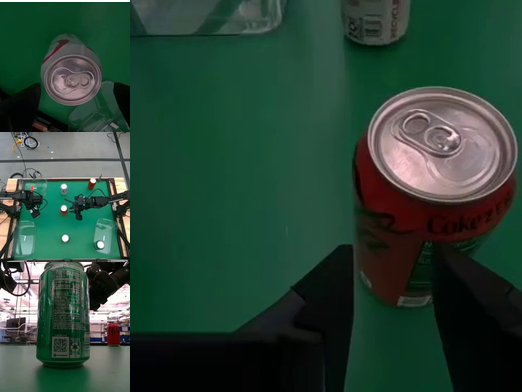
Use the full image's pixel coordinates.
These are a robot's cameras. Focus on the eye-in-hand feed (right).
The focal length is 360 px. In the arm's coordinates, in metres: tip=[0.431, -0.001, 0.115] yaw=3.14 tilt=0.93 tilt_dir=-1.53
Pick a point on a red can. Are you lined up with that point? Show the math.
Red can: at (434, 196)
Going straight down, the gripper lands at: (378, 336)
Gap right in the image ≈ 0.018 m
Gap up in the image ≈ 0.021 m
Image right, in the arm's axes = (cos(yaw), sin(yaw)) = (cos(3.14), sin(3.14)) = (-1.000, 0.002)
Image up, in the arm's axes = (-sin(yaw), cos(yaw)) = (-0.002, -1.000)
Move = gap right · image right + gap up · image up = 0.018 · (-1.000, 0.002) + 0.021 · (-0.002, -1.000) = (-0.018, -0.021) m
Goal = tip + move = (0.431, -0.001) + (-0.018, -0.021) = (0.413, -0.022) m
Length of the move = √((-0.018)² + (-0.021)²) = 0.028 m
Lined up (within 0.02 m)? 0.028 ≥ 0.02, so no
